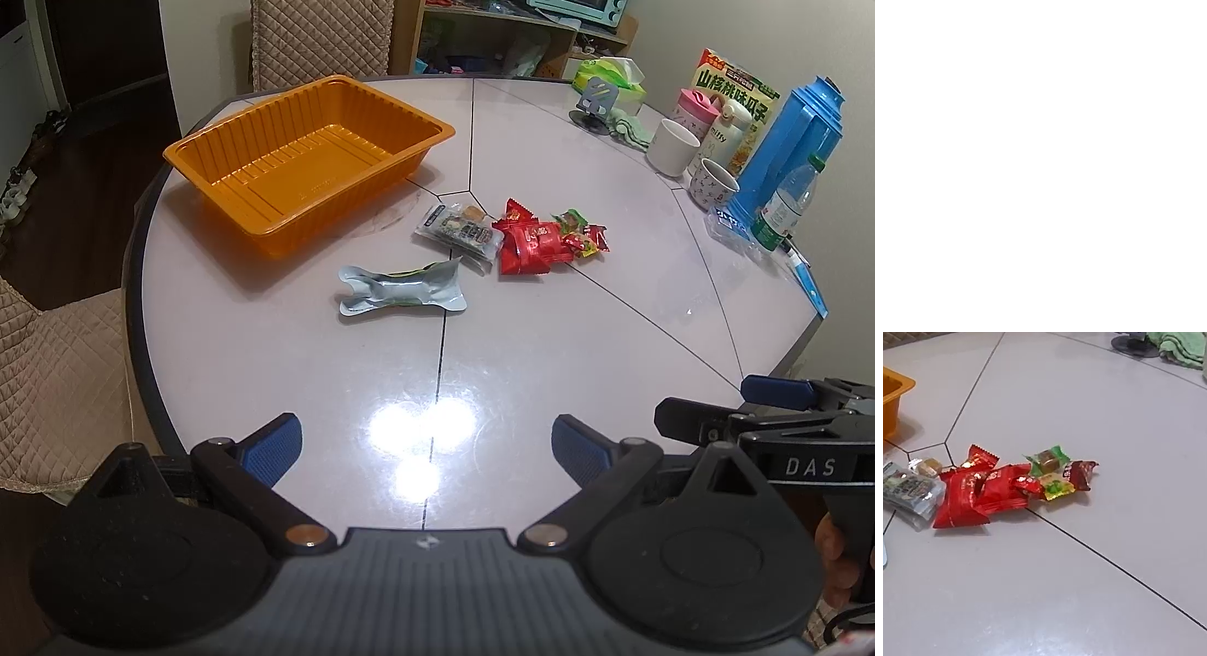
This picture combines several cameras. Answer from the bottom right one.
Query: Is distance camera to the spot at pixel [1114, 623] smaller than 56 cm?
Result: yes
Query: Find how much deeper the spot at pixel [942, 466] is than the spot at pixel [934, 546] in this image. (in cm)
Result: Behind the spot at pixel [934, 546], at a greater camera distance, sits the spot at pixel [942, 466], by 6.3 cm.
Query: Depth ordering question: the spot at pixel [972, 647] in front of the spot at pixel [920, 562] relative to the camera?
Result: yes
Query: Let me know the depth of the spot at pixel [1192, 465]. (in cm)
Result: The depth at the spot at pixel [1192, 465] is 45.6 cm.
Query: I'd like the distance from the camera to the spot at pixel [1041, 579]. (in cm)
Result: The depth at the spot at pixel [1041, 579] is 34.3 cm.
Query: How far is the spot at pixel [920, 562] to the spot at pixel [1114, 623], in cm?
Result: Straight-line distance, the spot at pixel [920, 562] to the spot at pixel [1114, 623]: 17.6 cm.
